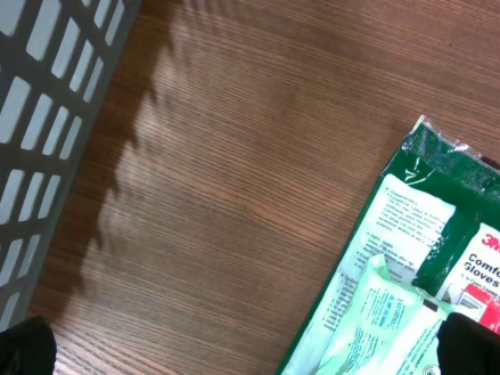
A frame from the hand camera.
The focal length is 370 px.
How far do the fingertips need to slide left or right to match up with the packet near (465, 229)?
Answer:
15.0 centimetres to the right, approximately.
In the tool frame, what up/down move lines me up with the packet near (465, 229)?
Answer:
Shift 5.3 centimetres down.
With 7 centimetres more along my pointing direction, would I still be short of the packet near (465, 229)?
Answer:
yes
